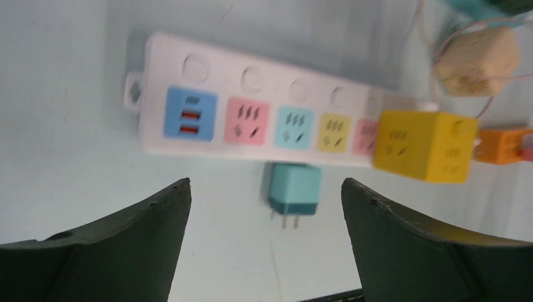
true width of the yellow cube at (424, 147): 5.5 cm.
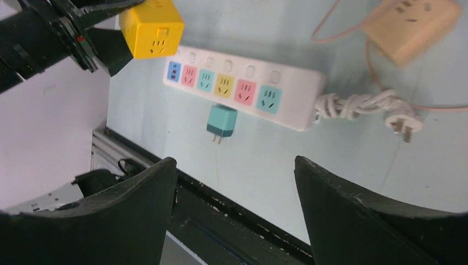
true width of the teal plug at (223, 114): 4.4 cm.
